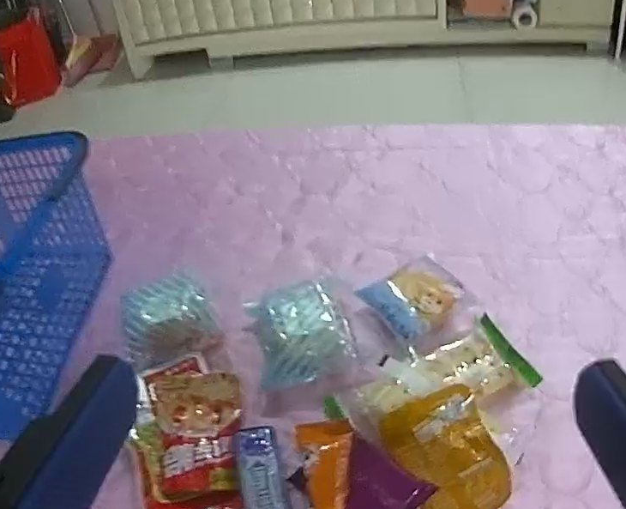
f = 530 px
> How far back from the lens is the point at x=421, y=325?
Roughly 37.9 centimetres.
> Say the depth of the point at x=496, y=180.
50.5 centimetres, roughly.
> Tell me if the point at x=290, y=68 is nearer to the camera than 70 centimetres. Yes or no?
No.
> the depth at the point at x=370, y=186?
52.7 centimetres.
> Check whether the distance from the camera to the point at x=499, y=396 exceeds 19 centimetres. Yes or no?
Yes.
